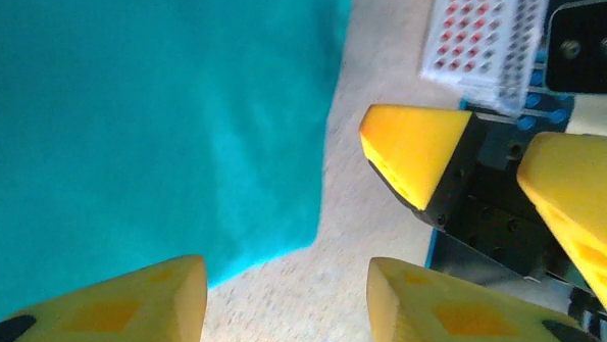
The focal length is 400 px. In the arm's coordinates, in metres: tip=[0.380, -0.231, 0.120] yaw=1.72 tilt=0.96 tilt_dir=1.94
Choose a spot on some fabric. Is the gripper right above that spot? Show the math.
Fabric: at (150, 33)
Spot straight below the gripper: (72, 178)
Gap right in the picture ≈ 0.036 m
Gap up in the picture ≈ 0.053 m
Picture right, in the arm's axes = (cos(yaw), sin(yaw)) = (cos(1.72), sin(1.72)) = (-0.149, 0.989)
Picture up, in the arm's axes = (-sin(yaw), cos(yaw)) = (-0.989, -0.149)
Move = gap right × picture right + gap up × picture up = 0.036 × (-0.149, 0.989) + 0.053 × (-0.989, -0.149) = (-0.058, 0.028) m
New position = tip + move = (0.380, -0.231) + (-0.058, 0.028) = (0.322, -0.203) m
Length of the move = √((-0.058)² + 0.028²) = 0.064 m
Lined up (within 0.02 m)? 0.064 ≥ 0.02, so no
